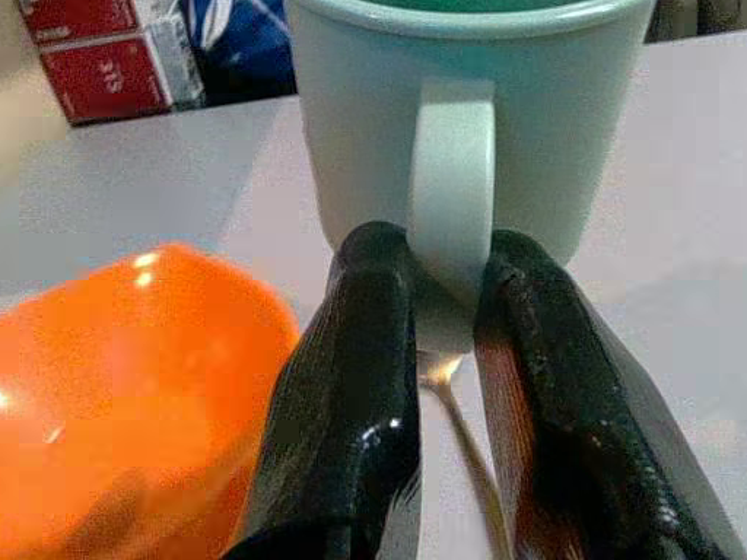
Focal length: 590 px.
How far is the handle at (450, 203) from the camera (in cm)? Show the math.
True size ≈ 3.3 cm
Edge pixels: (446, 289), (458, 79)
Size in the image = √((458 - 446)² + (289 - 79)²) = 210 px
Distance from the camera = focal length · true size / size in the image = 590 · 3.3 / 210 = 9.3 cm
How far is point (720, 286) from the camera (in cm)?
32.4
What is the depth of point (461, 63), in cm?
9.2
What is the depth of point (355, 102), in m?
0.108
